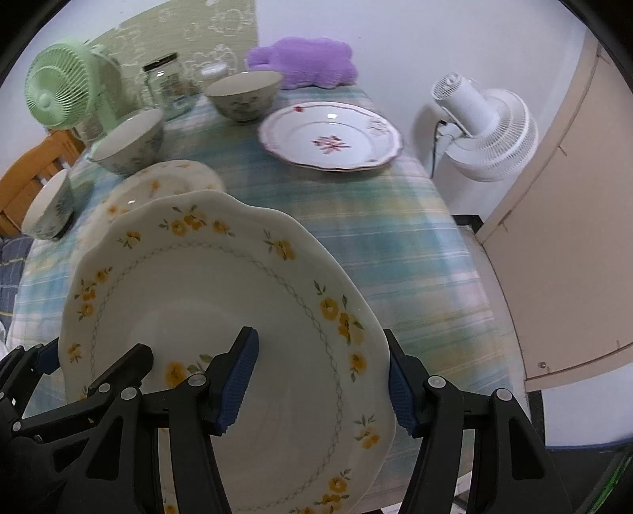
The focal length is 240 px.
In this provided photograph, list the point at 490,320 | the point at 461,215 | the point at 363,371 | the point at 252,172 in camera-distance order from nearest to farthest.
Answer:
1. the point at 363,371
2. the point at 490,320
3. the point at 252,172
4. the point at 461,215

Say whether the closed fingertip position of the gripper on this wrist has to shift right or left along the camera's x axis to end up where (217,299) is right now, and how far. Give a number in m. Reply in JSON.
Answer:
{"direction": "left", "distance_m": 0.054}

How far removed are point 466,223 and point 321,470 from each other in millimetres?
1378

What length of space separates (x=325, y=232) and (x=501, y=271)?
1191 mm

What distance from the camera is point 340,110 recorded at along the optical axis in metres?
0.30

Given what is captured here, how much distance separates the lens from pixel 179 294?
0.13 meters

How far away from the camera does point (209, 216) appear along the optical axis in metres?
0.11

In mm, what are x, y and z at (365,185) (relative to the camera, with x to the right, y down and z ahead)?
(57, -96, 257)

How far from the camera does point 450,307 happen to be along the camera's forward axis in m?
0.19

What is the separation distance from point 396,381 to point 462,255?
7.51 inches

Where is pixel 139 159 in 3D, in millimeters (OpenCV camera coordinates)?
(-232, -148, 237)

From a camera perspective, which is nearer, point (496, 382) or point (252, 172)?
point (496, 382)

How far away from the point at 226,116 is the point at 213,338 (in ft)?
1.07

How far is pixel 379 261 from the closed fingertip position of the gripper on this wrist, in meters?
0.11

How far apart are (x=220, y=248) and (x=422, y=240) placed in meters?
0.19

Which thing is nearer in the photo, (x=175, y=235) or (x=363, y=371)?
(x=363, y=371)

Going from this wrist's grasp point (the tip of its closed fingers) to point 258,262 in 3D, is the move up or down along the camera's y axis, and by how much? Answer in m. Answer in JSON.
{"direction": "up", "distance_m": 0.041}

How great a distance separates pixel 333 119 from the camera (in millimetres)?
307

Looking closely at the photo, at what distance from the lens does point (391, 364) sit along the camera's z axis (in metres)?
0.09

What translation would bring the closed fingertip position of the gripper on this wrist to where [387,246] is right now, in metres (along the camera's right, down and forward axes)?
(0.067, -0.059, 0.090)

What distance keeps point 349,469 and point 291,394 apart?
4.9 centimetres

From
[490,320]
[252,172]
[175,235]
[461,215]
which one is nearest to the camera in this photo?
[175,235]

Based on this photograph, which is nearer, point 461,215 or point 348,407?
point 348,407

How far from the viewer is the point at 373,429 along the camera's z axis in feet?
0.28

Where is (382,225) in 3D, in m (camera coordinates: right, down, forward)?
(0.067, -0.045, 0.231)

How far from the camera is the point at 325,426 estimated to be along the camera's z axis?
0.332 ft

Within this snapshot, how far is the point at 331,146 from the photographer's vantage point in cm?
28.3
